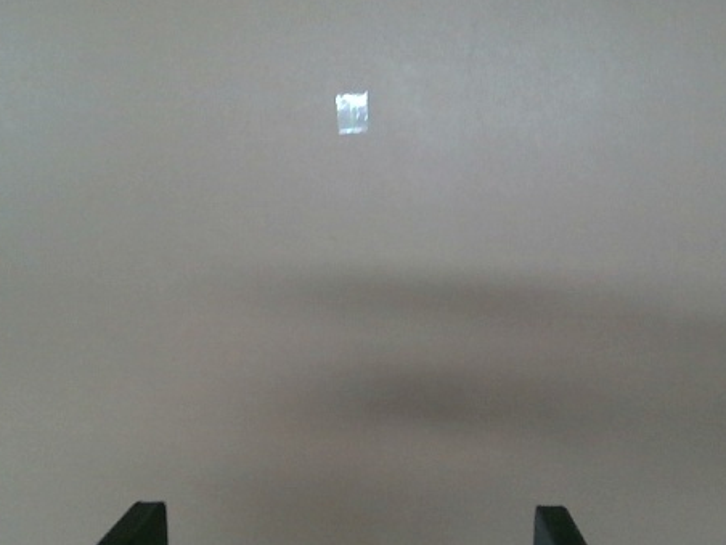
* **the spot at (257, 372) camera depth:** 544 mm
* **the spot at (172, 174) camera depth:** 523 mm
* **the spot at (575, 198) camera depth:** 474 mm
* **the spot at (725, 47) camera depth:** 438 mm
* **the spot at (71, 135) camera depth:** 529 mm
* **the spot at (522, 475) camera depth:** 523 mm
